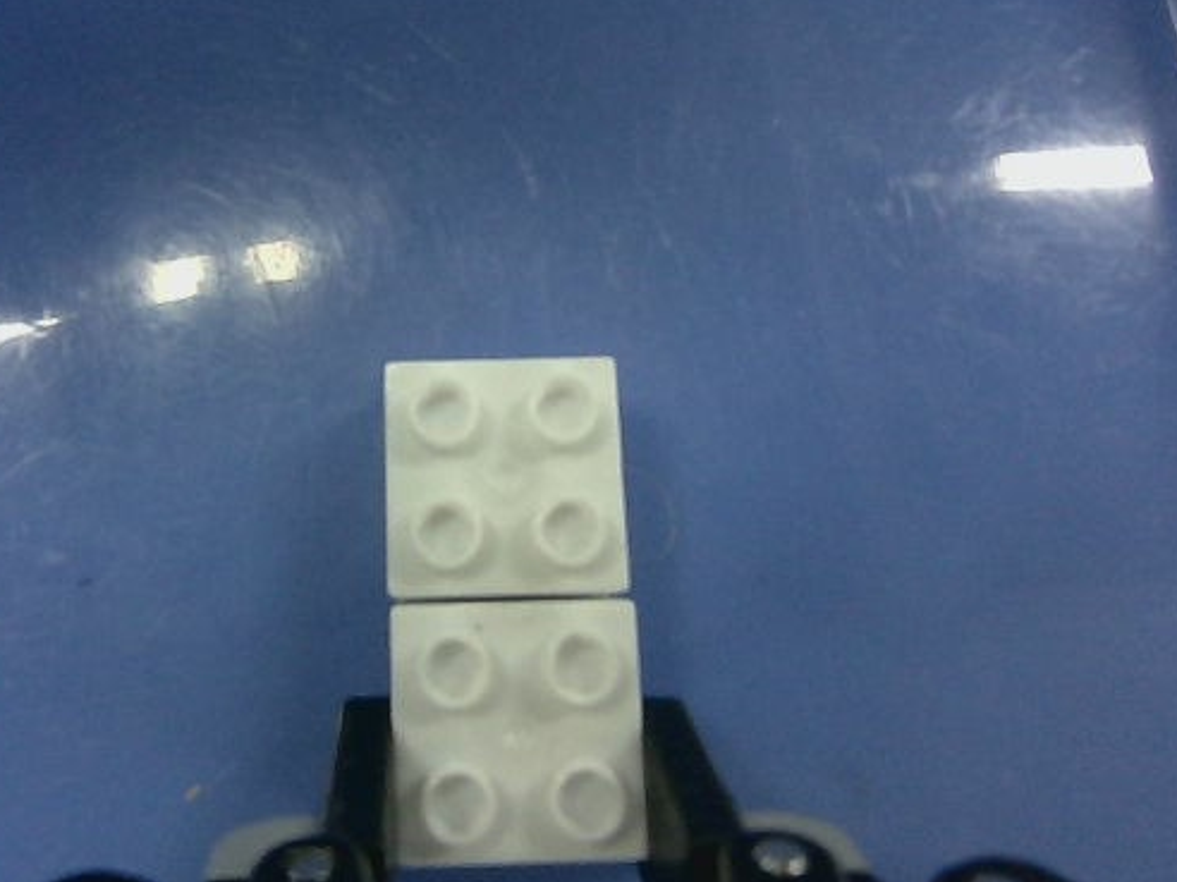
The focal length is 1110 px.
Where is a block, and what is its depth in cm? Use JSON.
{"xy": [503, 450], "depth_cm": 14.7}
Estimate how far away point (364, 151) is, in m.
0.182
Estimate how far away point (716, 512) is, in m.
0.167
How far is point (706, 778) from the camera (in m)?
0.133
